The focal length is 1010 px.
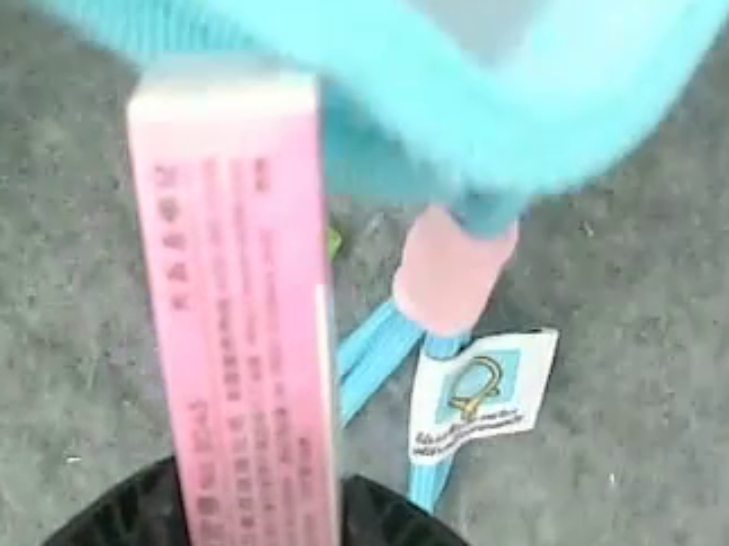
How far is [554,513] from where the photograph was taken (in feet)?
0.73

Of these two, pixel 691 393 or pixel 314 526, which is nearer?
pixel 314 526

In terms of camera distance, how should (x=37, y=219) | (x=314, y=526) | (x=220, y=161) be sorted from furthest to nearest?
(x=37, y=219) > (x=314, y=526) > (x=220, y=161)

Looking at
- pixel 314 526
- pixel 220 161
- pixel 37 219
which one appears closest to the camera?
pixel 220 161

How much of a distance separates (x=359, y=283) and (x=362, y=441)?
0.119ft

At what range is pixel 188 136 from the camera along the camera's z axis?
0.10 metres

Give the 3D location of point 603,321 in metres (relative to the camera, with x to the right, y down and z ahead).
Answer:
(0.048, 0.010, 0.208)

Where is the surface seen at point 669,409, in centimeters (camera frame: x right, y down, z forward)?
(6.4, 2.9, 21.5)

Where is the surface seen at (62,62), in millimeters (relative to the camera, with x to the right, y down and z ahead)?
(-56, -39, 189)

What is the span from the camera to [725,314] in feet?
0.68

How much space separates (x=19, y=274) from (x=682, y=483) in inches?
5.78

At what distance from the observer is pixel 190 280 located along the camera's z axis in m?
0.10

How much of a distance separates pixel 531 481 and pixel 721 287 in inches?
2.23

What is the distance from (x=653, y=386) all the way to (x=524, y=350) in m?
0.03

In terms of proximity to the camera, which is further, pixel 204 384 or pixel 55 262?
pixel 55 262

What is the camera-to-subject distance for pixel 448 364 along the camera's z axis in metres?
0.21

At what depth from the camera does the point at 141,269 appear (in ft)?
0.66

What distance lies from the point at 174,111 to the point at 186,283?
17mm

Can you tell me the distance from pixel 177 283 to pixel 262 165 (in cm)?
1.5

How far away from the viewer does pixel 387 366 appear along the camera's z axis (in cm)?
20.9

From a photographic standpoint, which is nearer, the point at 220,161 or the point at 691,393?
the point at 220,161

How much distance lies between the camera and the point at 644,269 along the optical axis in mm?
204

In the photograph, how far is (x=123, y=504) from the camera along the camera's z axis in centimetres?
11.6
